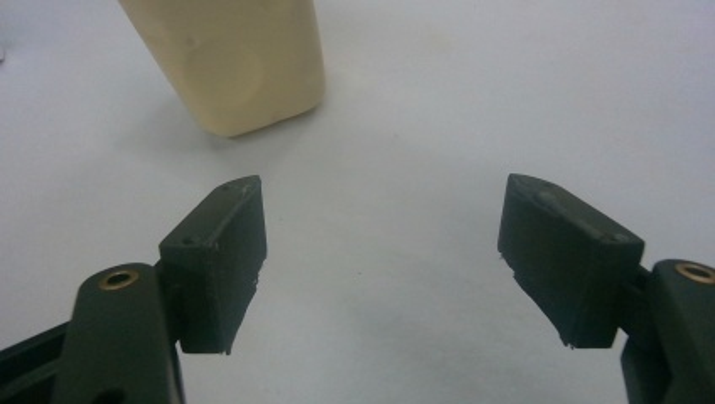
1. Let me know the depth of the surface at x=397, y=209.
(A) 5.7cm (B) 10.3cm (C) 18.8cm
C
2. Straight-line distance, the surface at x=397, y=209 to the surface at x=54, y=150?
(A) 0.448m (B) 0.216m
B
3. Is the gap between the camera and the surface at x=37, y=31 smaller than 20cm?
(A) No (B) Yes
A
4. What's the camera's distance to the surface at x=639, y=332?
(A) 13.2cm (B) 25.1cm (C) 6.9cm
C
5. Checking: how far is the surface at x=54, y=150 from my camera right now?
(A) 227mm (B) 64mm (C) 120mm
A
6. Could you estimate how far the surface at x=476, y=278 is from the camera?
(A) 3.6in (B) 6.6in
B
